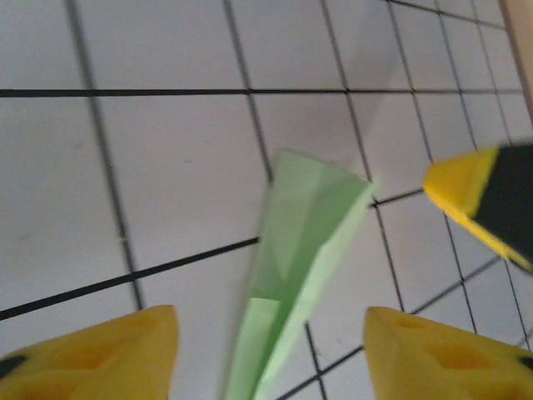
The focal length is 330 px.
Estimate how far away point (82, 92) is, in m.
0.173
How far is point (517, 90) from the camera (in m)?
0.489
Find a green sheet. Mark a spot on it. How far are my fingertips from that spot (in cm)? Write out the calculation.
Where the fingertips would meet: pixel (269, 322), depth ≈ 9.4 cm
Green sheet: pixel (319, 202), depth ≈ 24.7 cm
Ahead = object depth - fingertip depth = 24.7 - 9.4 = 15.3 cm
Right of the fingertips ≈ 3.9 cm
Down from the fingertips ≈ -3.4 cm
Distance = √(ahead² + right² + down²) = √(15.3² + 3.9² + (-3.4)²) = 16.2 cm
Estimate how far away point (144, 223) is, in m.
0.179
